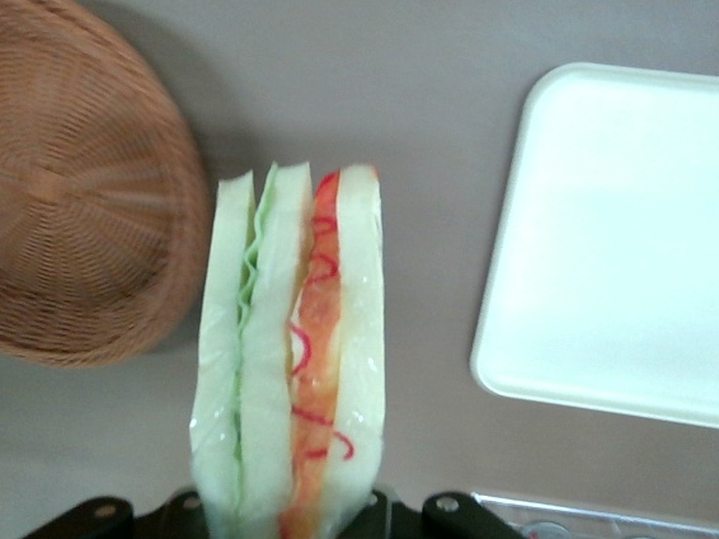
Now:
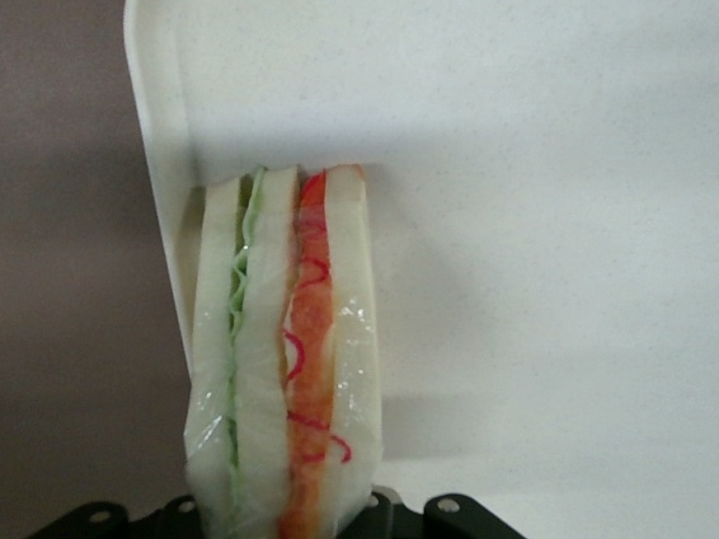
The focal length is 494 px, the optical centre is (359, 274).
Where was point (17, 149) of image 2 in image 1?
[439, 136]
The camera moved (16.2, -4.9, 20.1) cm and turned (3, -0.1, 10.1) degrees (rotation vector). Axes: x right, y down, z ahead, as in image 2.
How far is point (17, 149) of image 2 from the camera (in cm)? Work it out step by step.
Match in image 1: (439, 136)
Lens distortion: small
With the camera's turn undone = (439, 136) rotated by (-3, 0.1, -10.1) degrees = (416, 152)
Shift in x = 416 - 17 = 399 px
Pixels from centre = 416 - 359 = 57 px
Depth = (focal length * move right - pixels from centre * move ahead) / shift = (494 * 16.2 - 57 * 20.1) / 399 = (8002.8 - 1145.7) / 399 = 6857.1 / 399 = 17.2 cm
